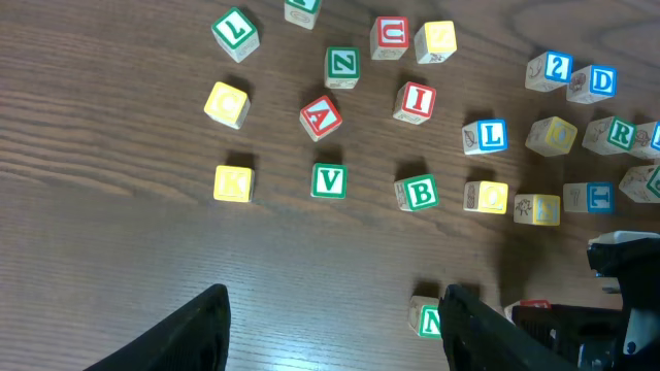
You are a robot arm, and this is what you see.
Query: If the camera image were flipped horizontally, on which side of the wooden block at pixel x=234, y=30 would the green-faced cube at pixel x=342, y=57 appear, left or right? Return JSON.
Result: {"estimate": "left"}
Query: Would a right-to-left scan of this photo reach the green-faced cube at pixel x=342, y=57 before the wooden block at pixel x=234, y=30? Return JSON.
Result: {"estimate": "yes"}
